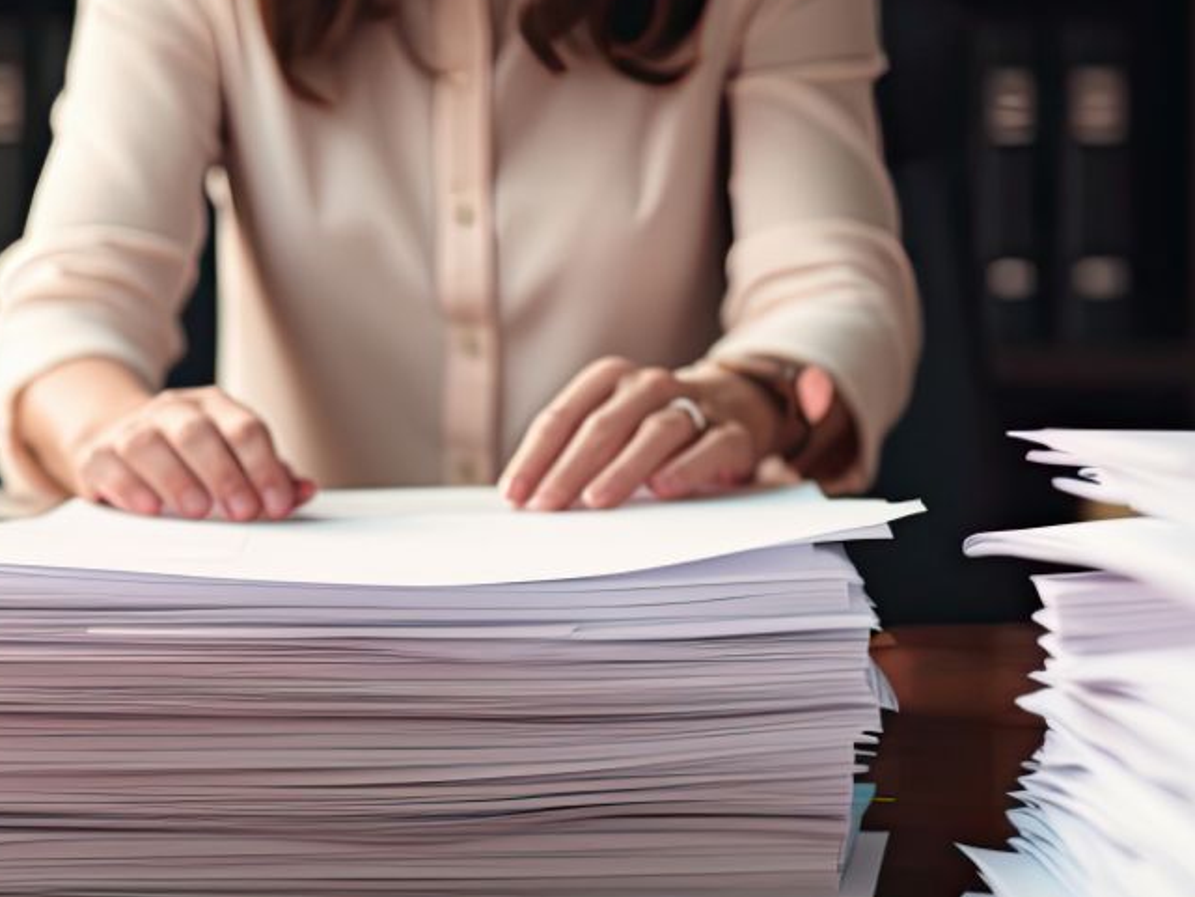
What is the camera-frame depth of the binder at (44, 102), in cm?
257.2
